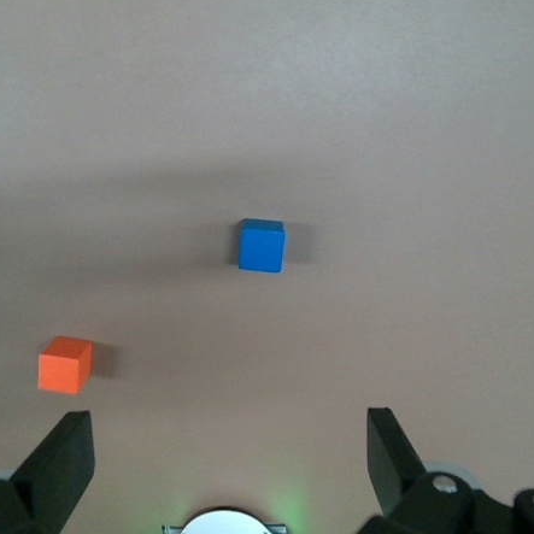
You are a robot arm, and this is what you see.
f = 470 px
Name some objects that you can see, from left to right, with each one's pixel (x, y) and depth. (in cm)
- orange cube: [64, 365]; 57.4 cm
- blue cube: [262, 241]; 52.8 cm

